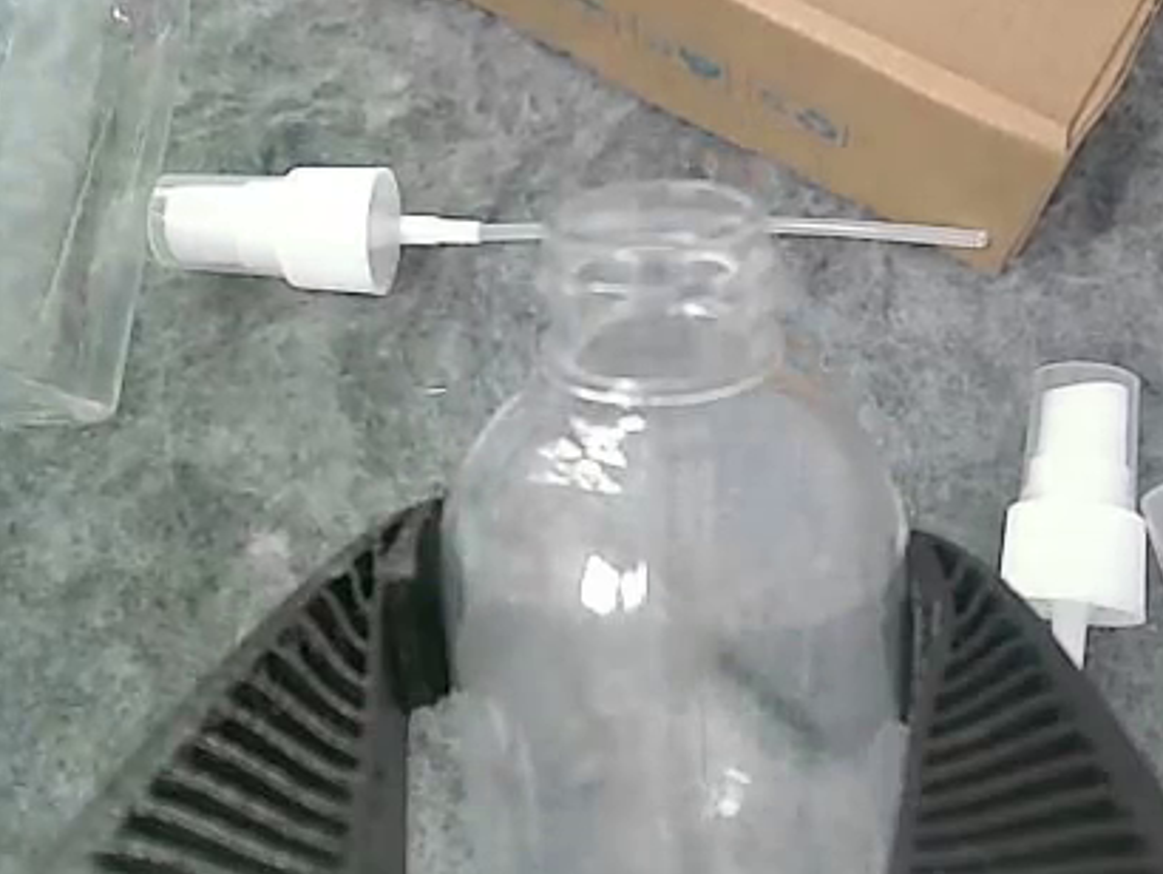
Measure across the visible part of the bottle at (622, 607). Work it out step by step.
True span ≈ 4.2 cm
Endpoints: (452, 607), (897, 607)
Apparent span = 897 − 452 = 445 px
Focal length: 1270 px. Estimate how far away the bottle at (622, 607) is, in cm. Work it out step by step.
Depth = focal length × true span ÷ apparent span = 1270 × 4.2 ÷ 445 = 12.0 cm
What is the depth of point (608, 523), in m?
0.115
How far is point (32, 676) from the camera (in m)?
0.228
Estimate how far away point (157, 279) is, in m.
0.249
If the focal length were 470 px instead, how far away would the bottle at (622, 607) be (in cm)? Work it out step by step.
Depth = focal length × true span ÷ apparent span = 470 × 4.2 ÷ 445 = 4.4 cm
